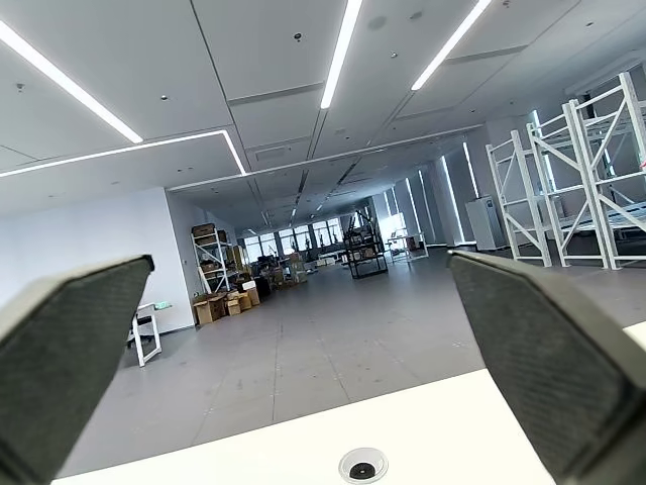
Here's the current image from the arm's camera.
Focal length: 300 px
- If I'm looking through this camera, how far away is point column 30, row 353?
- 5.3 cm
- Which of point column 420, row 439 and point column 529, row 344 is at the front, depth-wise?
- point column 529, row 344
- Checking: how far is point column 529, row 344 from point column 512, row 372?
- 1.0 cm
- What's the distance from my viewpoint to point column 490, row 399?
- 48.4 cm
